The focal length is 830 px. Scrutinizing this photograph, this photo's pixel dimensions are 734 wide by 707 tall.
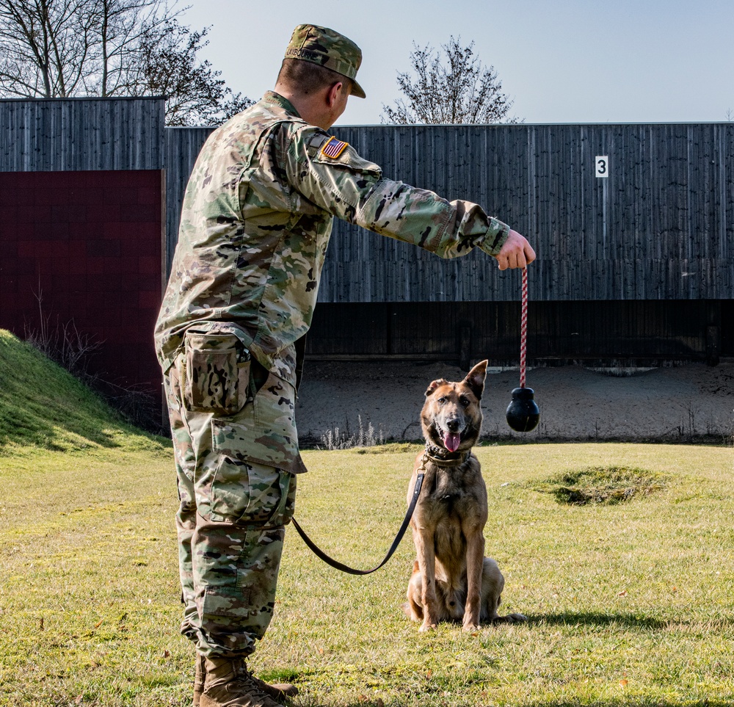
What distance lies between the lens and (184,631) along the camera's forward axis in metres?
3.24

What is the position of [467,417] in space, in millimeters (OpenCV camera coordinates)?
(590, 376, 4906)

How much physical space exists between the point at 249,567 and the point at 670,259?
2280 cm

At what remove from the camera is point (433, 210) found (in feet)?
9.21

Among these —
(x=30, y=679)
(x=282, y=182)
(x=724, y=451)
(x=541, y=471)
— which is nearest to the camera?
(x=282, y=182)

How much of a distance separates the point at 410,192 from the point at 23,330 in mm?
22842

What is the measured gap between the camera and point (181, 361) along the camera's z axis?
309 cm

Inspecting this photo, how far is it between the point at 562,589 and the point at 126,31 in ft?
96.0

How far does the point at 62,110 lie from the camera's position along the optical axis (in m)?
23.2

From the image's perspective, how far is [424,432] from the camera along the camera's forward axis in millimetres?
5016

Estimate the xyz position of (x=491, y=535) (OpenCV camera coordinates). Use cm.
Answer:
(124, 181, 830)

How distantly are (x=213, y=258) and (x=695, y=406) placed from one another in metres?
22.1

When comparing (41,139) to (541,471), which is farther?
(41,139)

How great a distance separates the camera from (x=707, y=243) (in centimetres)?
2367

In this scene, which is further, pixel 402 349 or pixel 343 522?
pixel 402 349

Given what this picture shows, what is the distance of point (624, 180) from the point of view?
23594 mm

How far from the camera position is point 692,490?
10.5 metres

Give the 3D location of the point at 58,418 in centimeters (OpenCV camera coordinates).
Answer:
(-693, 145, 1870)

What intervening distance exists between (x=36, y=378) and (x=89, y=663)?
1773 centimetres

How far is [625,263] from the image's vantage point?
77.5ft

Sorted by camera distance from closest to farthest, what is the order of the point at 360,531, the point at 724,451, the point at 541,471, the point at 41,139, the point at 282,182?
the point at 282,182 → the point at 360,531 → the point at 541,471 → the point at 724,451 → the point at 41,139

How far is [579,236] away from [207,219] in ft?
71.0

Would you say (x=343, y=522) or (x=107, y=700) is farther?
(x=343, y=522)
